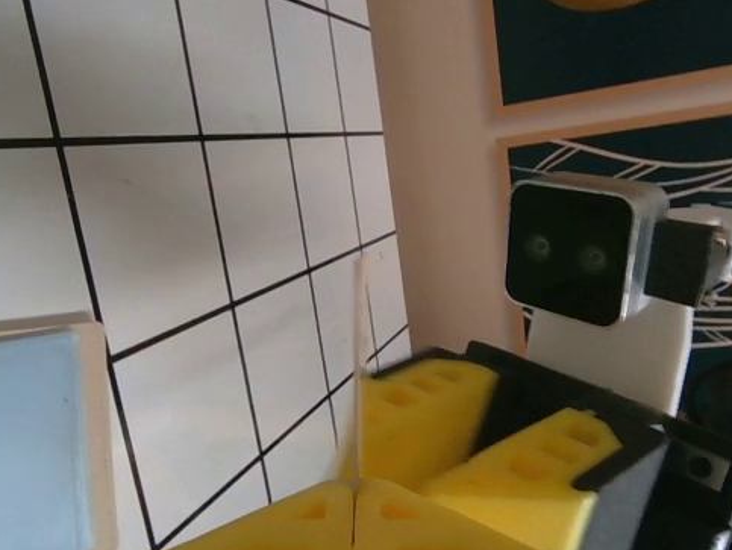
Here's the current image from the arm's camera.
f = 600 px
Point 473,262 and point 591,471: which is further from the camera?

Looking at point 473,262 and point 591,471, the one further back is point 473,262.

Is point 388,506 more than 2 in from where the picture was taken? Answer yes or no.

yes

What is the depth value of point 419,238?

The estimated depth of point 419,238 from the camera is 25.7 in.

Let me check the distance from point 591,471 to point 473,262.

A string stretched from point 591,471 to point 473,262 would measure 20.2 in.

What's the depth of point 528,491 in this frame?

The distance between the lens and point 528,491 is 5.1 in.

